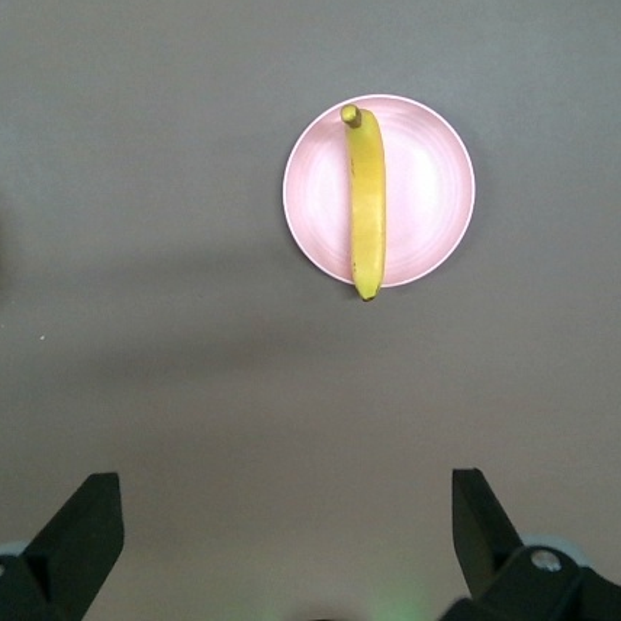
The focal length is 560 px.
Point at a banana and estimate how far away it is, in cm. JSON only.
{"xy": [364, 135], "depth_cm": 51.6}
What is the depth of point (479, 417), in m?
0.637
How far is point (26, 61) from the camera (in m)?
0.578
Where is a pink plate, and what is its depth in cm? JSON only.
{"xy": [428, 167], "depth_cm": 58.0}
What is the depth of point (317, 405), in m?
0.640
